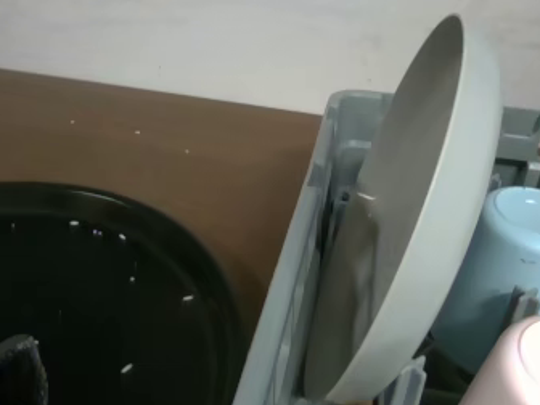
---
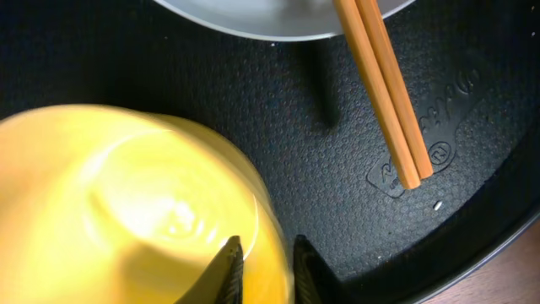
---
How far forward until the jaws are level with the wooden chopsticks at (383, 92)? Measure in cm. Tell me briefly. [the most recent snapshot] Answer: Something like 3.5 centimeters.
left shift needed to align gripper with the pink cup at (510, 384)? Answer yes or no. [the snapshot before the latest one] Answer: No
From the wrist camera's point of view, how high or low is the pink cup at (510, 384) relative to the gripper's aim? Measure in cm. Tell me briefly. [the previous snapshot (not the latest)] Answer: 7.0 centimeters down in the tool frame.
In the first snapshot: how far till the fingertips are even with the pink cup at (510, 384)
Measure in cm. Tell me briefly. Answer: Approximately 6.1 centimeters.
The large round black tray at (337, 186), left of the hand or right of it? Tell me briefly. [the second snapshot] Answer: Right, I think.
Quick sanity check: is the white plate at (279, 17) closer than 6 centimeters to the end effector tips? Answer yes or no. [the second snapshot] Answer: No
